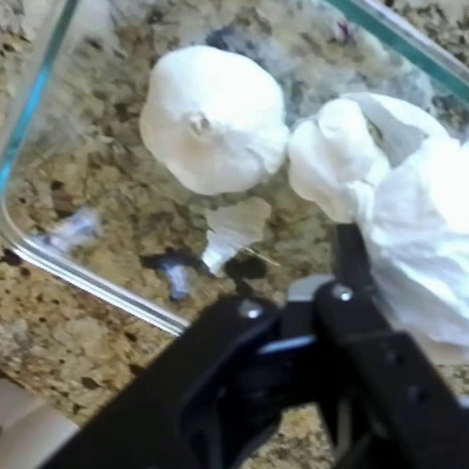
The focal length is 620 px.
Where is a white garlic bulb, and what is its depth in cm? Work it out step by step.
Position in the image: (210, 123)
Edge pixels: (145, 105), (287, 141)
Size in pixels = sqrt((287 - 145)^2 + (141 - 105)^2) = 146 px
Physical size ≈ 5.7 cm
Distance = focal length * physical size / size in pixels = 620 * 5.7 / 146 = 24.2 cm
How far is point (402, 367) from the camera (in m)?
0.10
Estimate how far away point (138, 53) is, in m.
0.27
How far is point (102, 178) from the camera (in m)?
0.30
